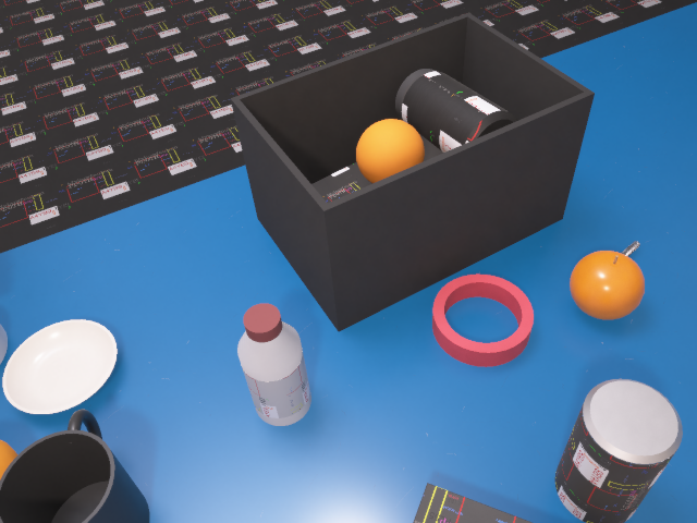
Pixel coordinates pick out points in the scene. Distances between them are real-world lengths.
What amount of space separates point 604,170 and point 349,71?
0.347 meters

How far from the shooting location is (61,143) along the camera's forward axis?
7.823ft

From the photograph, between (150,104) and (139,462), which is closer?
(139,462)

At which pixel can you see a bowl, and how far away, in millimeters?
[59, 366], 654 millimeters

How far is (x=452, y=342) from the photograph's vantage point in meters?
0.622

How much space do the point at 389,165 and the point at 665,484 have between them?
36.9 cm

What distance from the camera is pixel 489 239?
0.702 metres

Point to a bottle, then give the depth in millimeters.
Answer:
(273,366), 532 millimeters

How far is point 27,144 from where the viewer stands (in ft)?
7.849

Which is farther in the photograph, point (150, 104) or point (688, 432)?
point (150, 104)

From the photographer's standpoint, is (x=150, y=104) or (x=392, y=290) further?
(x=150, y=104)

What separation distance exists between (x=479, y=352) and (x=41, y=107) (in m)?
2.450

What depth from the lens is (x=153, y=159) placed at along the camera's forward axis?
2287mm

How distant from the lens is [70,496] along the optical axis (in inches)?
22.08

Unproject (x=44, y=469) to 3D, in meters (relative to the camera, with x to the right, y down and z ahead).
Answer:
(-0.243, 0.166, 0.520)

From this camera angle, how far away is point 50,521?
21.48 inches

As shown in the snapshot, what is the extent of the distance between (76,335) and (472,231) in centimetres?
42.3

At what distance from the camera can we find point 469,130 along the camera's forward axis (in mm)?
650

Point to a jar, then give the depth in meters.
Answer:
(447, 110), 0.678 meters

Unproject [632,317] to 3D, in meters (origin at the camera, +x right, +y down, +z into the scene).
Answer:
(0.287, 0.057, 0.657)
